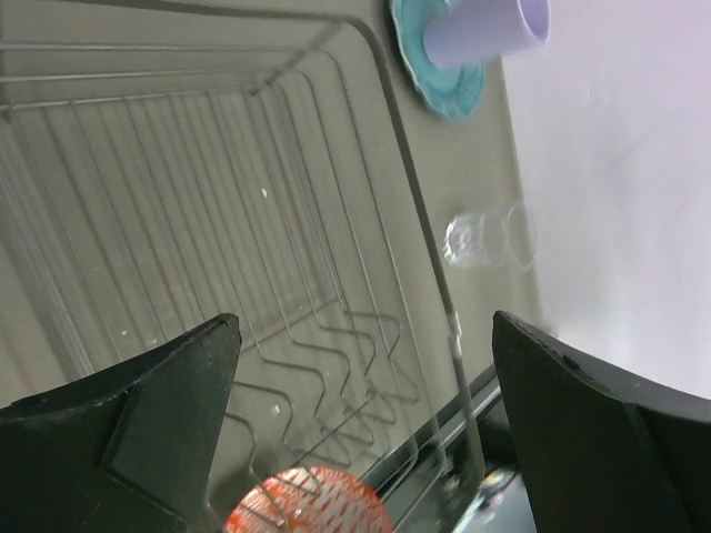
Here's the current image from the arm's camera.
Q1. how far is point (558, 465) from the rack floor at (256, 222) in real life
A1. 31 centimeters

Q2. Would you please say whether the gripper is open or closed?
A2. The gripper is open.

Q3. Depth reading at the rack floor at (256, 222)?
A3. 37 centimeters

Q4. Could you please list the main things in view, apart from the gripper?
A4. Wire rack, lilac cup, teal saucer, clear cup, red-and-white patterned dish

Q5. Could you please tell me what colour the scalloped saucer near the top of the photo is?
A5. The saucer is teal.

